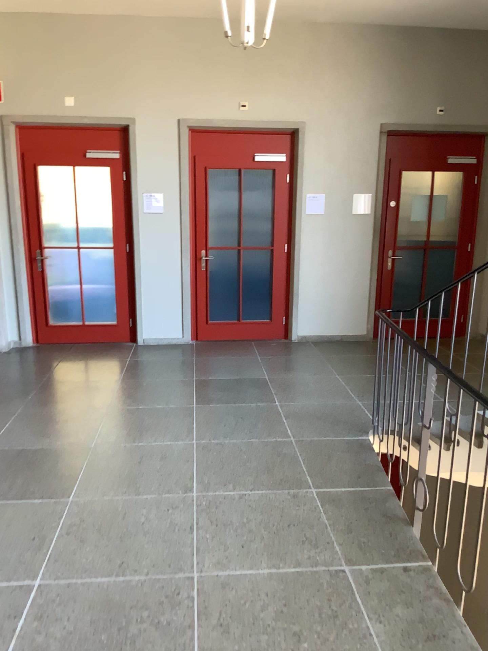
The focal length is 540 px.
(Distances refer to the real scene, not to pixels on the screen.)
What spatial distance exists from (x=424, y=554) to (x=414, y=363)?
0.99 meters

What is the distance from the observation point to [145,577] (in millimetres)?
2371

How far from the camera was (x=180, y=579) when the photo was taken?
2.36m

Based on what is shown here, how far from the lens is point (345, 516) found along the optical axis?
2852 mm

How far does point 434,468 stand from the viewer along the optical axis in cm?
246

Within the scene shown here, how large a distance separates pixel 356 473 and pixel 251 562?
1053 mm

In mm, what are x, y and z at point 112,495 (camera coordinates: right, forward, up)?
(-738, 3020, -999)

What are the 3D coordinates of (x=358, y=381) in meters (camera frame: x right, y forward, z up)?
(1.07, 4.97, -0.58)

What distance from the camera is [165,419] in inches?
161

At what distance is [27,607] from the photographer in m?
2.19

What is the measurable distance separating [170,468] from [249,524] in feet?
2.50

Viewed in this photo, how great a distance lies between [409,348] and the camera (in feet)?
10.1

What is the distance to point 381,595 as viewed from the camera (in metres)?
2.29

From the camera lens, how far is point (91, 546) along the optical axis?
258cm

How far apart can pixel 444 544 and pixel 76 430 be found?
260 cm

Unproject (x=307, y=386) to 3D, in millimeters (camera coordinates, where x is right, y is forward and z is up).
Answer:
(582, 4836, -614)

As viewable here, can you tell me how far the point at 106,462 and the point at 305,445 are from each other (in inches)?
52.0
